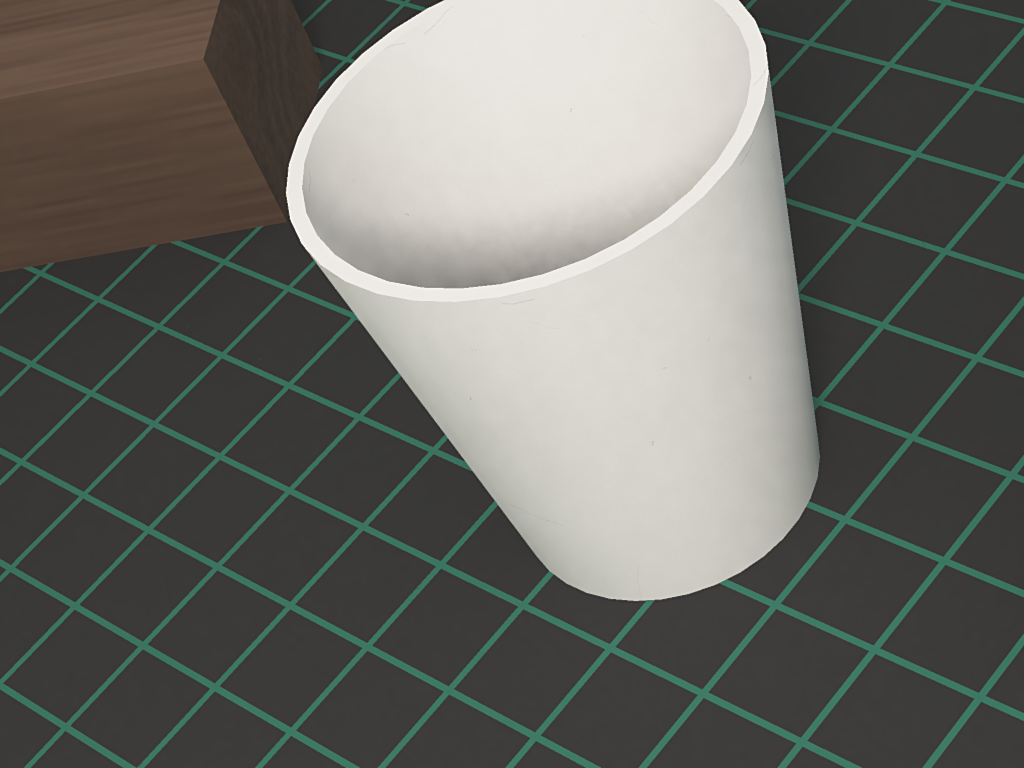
Measured from the camera, the cup at <615, 351> is 42.0 cm away.
In the depth comparison of the spot at <484, 314> and the spot at <477, 60>, the closer one is the spot at <484, 314>.
The spot at <153, 144> lies at roughly 58.3 cm from the camera.
The distance between the lens and the spot at <487, 161> is 48.4 cm.
